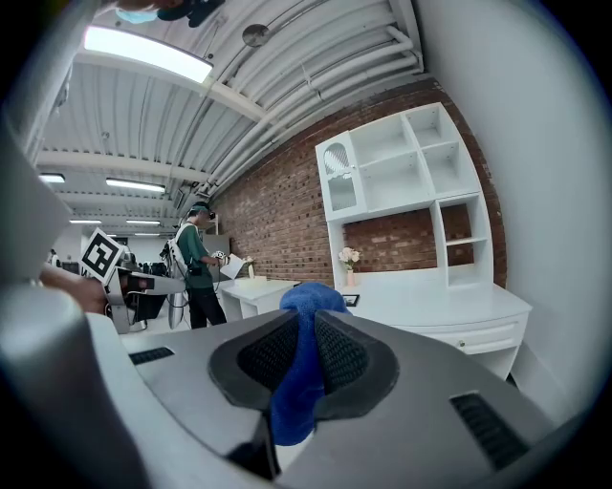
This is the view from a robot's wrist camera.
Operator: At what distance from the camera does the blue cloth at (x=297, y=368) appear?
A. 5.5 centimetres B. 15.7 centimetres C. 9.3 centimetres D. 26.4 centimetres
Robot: C
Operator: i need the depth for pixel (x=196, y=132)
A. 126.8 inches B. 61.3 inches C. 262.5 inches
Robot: B
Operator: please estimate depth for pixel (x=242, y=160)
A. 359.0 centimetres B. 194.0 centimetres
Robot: B
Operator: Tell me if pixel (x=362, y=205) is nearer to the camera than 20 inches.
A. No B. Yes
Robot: A
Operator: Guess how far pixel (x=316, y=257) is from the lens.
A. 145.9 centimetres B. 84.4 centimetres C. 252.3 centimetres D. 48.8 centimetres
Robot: A
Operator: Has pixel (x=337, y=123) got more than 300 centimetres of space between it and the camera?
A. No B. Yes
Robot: A
